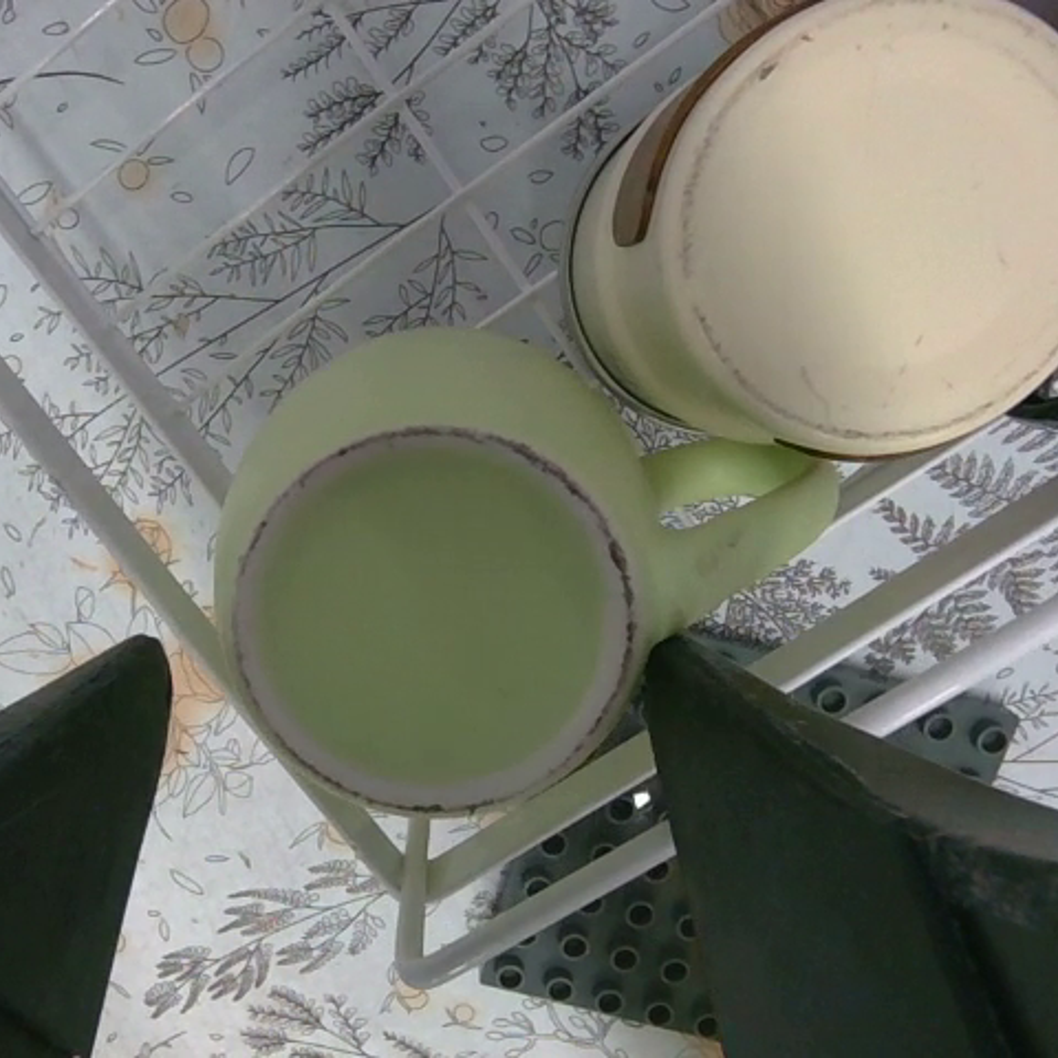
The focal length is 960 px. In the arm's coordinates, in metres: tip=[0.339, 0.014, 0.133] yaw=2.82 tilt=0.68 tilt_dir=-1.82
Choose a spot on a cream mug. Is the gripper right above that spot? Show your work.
Cream mug: pixel (845, 241)
Where the gripper would land: (405, 657)
Gap right in the image ≈ 0.063 m
Gap up in the image ≈ 0.062 m
Image right, in the arm's axes = (cos(yaw), sin(yaw)) = (cos(2.82), sin(2.82)) = (-0.949, 0.316)
Image up, in the arm's axes = (-sin(yaw), cos(yaw)) = (-0.316, -0.949)
Move = gap right × image right + gap up × image up = 0.063 × (-0.949, 0.316) + 0.062 × (-0.316, -0.949) = (-0.079, -0.039) m
Goal = tip + move = (0.339, 0.014) + (-0.079, -0.039) = (0.260, -0.025) m
Length of the move = √((-0.079)² + (-0.039)²) = 0.088 m
Lined up (within 0.02 m)? 0.088 ≥ 0.02, so no
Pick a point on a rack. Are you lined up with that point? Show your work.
Rack: pixel (424, 876)
Where the gripper would land: (405, 657)
Gap right in the image ≈ 0.002 m
Gap up in the image ≈ -0.051 m
Image right, in the arm's axes = (cos(yaw), sin(yaw)) = (cos(2.82), sin(2.82)) = (-0.949, 0.316)
Image up, in the arm's axes = (-sin(yaw), cos(yaw)) = (-0.316, -0.949)
Move = gap right × image right + gap up × image up = 0.002 × (-0.949, 0.316) + (-0.051) × (-0.316, -0.949) = (0.014, 0.049) m
Goal = tip + move = (0.339, 0.014) + (0.014, 0.049) = (0.353, 0.063) m
Length of the move = √(0.014² + 0.049²) = 0.051 m
Lined up (within 0.02 m)? 0.051 ≥ 0.02, so no
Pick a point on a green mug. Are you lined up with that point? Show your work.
Green mug: pixel (457, 574)
Where the gripper would land: (405, 657)
Gap right in the image ≈ 0.008 m
Gap up in the image ≈ 0.020 m
Image right, in the arm's axes = (cos(yaw), sin(yaw)) = (cos(2.82), sin(2.82)) = (-0.949, 0.316)
Image up, in the arm's axes = (-sin(yaw), cos(yaw)) = (-0.316, -0.949)
Move = gap right × image right + gap up × image up = 0.008 × (-0.949, 0.316) + 0.020 × (-0.316, -0.949) = (-0.014, -0.016) m
Goal = tip + move = (0.339, 0.014) + (-0.014, -0.016) = (0.325, -0.002) m
Length of the move = √((-0.014)² + (-0.016)²) = 0.021 m
Lined up (within 0.02 m)? 0.021 ≥ 0.02, so no
